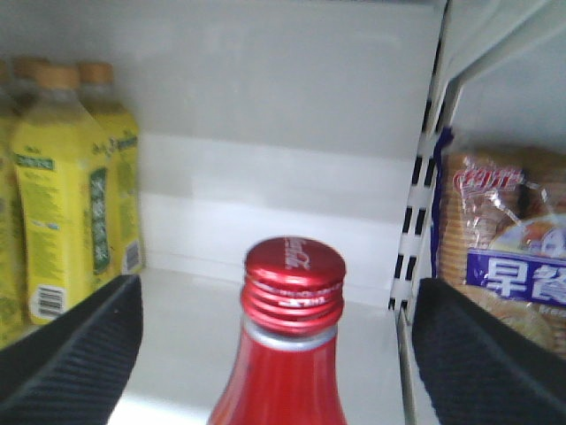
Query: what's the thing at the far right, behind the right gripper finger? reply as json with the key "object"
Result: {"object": "brown and purple plastic package"}
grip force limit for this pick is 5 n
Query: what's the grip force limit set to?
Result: 5 n
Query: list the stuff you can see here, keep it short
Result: red-capped bottle, yellow bottles, brown and purple package, white shelf, gripper fingers
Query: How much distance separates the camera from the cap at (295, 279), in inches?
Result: 4.0 in.
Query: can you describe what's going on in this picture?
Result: a bottle with a red cap stands in the middle of a white shelf, close to the camera. there are yellow bottles with tan caps on the left and a shiny brown and purple package on the right. dark gripper fingers poke in from both sides at the bottom.
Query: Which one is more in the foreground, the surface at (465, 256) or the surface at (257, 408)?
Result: The surface at (257, 408).
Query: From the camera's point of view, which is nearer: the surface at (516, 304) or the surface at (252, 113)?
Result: The surface at (516, 304).
